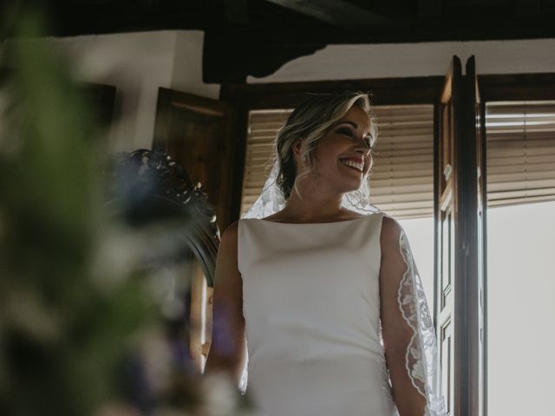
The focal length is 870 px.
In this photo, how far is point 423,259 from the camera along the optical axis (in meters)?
3.89

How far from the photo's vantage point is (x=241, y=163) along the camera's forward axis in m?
3.97

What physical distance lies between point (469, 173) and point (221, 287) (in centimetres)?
156

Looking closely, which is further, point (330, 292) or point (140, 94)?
point (140, 94)

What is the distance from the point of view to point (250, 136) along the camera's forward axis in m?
4.05

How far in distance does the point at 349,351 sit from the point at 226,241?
47 centimetres

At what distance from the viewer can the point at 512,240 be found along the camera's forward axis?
16.6 feet

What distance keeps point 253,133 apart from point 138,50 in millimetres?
689

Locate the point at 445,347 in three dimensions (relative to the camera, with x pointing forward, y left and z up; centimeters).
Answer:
(348, -67, -56)

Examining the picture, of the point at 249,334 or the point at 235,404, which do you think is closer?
the point at 235,404

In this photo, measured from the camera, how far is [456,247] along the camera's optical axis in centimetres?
327

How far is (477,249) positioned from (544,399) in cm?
722

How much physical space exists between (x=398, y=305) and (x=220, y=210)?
2.03 m

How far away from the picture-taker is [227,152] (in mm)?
3947

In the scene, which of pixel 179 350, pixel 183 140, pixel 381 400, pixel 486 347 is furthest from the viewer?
pixel 183 140

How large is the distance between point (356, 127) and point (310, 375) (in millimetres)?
717

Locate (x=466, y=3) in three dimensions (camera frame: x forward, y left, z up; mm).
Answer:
(4039, -880, 953)

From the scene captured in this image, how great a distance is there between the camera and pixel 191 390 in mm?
203

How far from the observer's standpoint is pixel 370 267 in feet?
6.47

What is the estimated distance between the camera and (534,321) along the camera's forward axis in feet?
25.4

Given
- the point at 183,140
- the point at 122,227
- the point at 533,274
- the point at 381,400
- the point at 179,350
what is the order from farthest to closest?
the point at 533,274 > the point at 183,140 > the point at 381,400 > the point at 179,350 > the point at 122,227

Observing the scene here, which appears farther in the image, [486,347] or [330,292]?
[486,347]

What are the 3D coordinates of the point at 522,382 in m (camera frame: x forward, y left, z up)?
(9.22, -2.60, -1.85)
